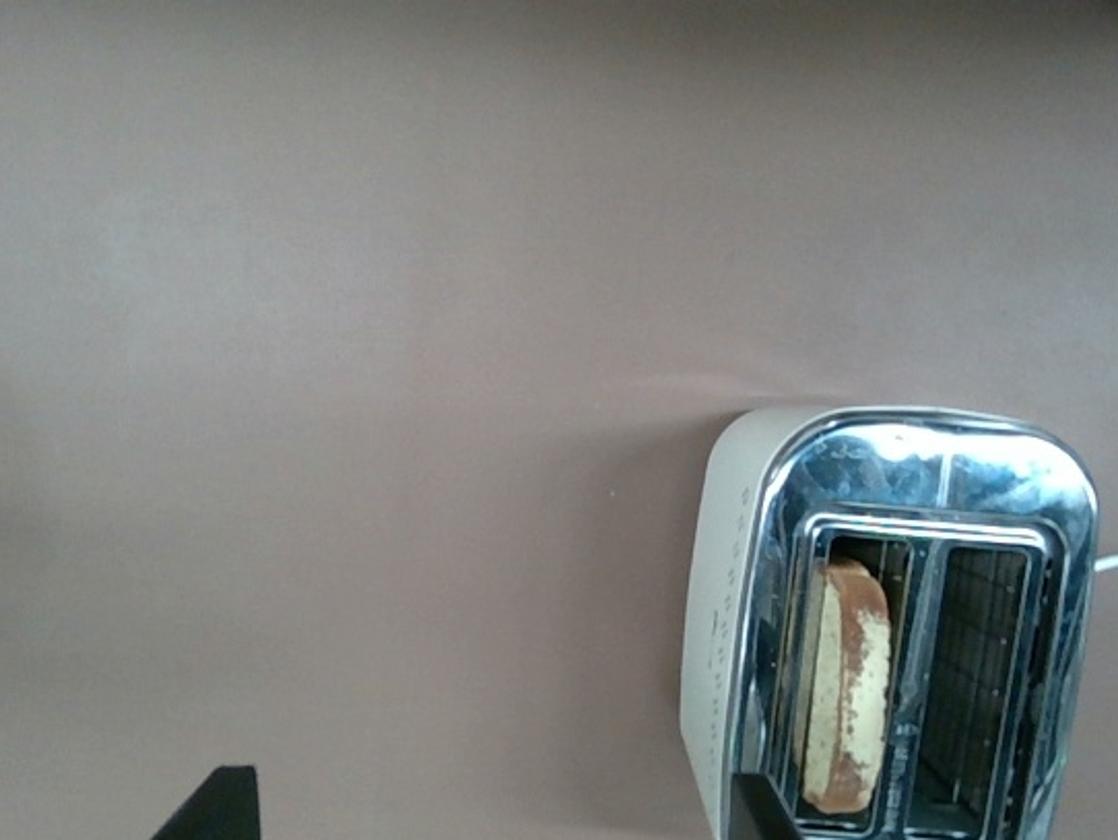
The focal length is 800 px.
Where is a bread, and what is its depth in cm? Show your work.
Location: (844, 733)
Opposite edges: (834, 814), (857, 561)
Apparent size = √((857 - 834)² + (814 - 561)²) = 254 px
Physical size ≈ 10.5 cm
Depth = focal length · physical size / apparent size = 800 · 10.5 / 254 = 33.1 cm
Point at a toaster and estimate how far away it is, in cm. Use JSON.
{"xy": [964, 510], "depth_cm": 34.3}
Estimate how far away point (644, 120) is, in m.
0.504
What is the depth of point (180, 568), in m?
0.546
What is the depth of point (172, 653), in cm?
55.3
